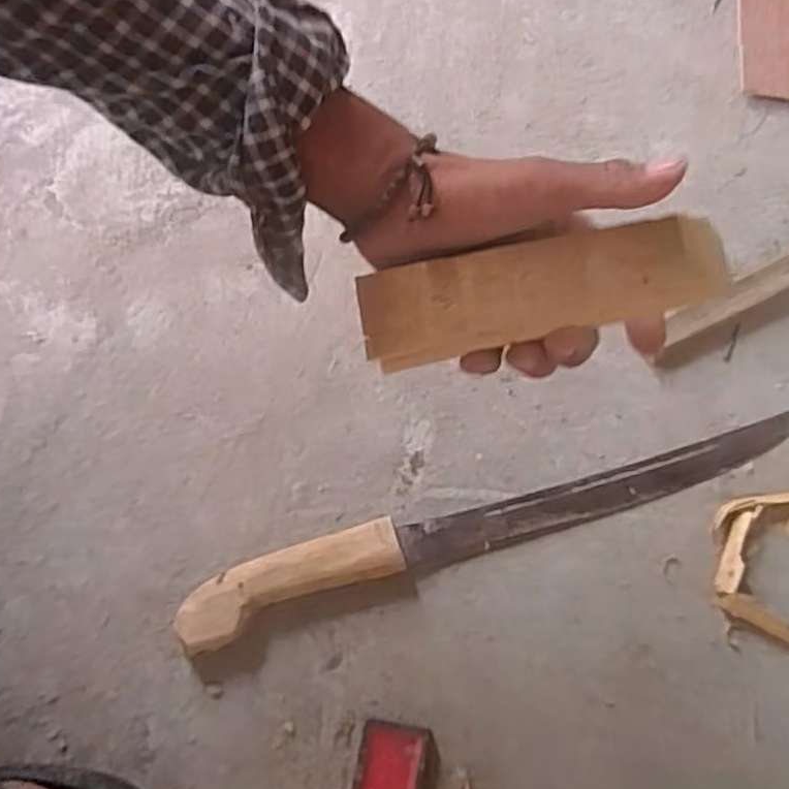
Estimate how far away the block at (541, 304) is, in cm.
31.5
